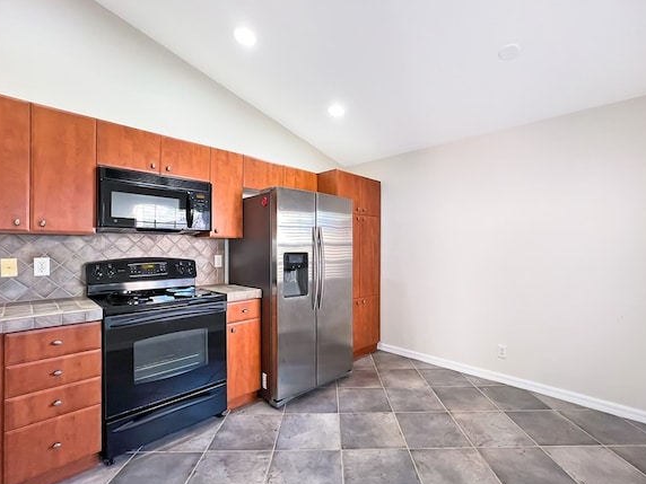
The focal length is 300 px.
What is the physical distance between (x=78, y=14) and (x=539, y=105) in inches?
148

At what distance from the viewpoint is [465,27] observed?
1927 mm

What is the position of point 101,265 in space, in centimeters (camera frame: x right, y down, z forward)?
(-166, 18, 235)

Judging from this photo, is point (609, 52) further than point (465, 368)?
No

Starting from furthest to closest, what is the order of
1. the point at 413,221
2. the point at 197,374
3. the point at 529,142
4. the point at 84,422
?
1. the point at 413,221
2. the point at 529,142
3. the point at 197,374
4. the point at 84,422

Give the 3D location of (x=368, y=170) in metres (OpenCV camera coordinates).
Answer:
(0.63, -0.97, 4.11)

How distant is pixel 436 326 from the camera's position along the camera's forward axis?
343 cm

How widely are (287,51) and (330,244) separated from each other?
166cm

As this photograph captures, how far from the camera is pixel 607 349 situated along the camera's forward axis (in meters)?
2.37

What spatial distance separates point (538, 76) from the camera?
87.0 inches

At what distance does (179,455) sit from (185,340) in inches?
28.0

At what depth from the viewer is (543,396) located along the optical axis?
264 cm

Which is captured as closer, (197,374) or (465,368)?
(197,374)

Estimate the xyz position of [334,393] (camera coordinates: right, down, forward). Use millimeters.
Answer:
(117, 1408, 2820)

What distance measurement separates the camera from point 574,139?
8.32 ft

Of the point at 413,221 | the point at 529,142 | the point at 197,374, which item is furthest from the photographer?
the point at 413,221

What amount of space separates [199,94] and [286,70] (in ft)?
3.19

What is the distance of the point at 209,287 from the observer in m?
2.89

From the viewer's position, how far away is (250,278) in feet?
9.22

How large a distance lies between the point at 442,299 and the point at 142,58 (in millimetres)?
3740

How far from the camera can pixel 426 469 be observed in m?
1.81

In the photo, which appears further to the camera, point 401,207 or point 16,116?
point 401,207

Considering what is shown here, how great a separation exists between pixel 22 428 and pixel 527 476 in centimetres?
280
